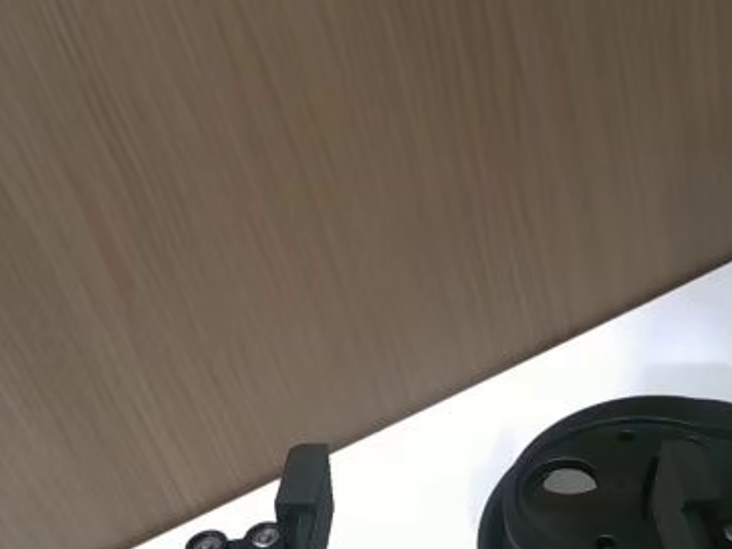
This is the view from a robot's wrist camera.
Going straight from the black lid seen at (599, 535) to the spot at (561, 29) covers 0.282 m.
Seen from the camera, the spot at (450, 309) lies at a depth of 0.422 m.
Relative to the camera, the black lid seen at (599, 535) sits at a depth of 0.181 m.
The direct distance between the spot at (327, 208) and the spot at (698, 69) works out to 0.222 m.
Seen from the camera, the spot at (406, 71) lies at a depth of 0.372 m.
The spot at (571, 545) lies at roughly 0.181 m from the camera.
